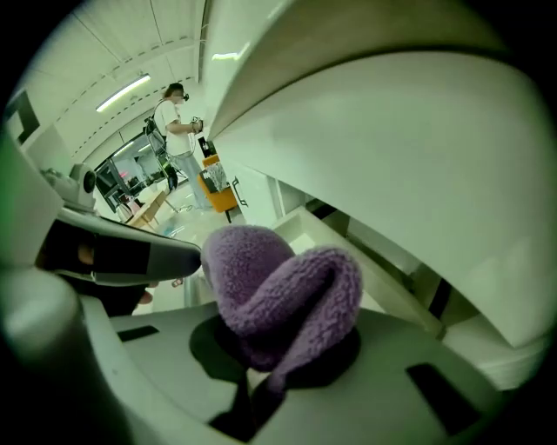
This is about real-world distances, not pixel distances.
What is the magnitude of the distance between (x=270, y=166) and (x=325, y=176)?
0.095 m

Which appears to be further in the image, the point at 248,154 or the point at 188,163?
the point at 188,163

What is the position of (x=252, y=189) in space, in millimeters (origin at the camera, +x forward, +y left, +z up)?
(300, 64, 84)

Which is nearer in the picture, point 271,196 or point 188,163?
point 271,196

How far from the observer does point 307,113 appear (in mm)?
68

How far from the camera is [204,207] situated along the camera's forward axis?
5.278ft

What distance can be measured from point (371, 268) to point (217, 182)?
3.633ft

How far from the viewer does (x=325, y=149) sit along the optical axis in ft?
0.243

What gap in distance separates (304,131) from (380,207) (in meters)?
0.070

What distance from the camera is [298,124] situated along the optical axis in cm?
8.0

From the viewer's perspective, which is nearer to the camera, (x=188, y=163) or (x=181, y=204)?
(x=188, y=163)

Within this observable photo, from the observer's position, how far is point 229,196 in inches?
43.12

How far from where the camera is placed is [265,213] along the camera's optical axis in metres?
0.314

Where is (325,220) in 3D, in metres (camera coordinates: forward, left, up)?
(0.297, -0.108, 0.011)

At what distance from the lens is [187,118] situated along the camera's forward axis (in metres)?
2.505

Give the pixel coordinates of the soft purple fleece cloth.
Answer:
(278, 291)

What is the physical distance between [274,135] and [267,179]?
8.8cm

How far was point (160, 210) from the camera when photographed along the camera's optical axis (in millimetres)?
2248
